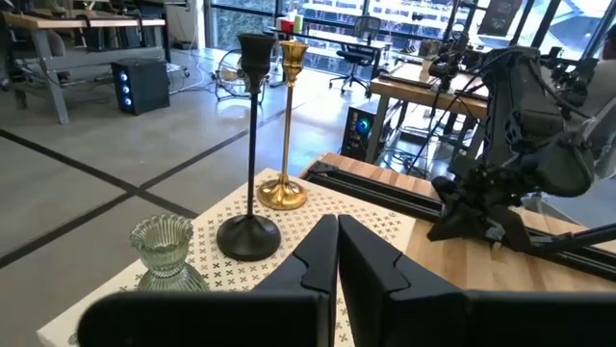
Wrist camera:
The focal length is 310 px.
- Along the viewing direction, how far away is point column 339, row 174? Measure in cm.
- 80 cm.
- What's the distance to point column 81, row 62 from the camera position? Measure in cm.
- 284 cm.
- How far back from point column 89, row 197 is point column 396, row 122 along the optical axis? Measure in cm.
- 100 cm.
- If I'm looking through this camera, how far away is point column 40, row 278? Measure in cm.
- 142 cm.
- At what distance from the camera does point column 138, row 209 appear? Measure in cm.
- 192 cm.
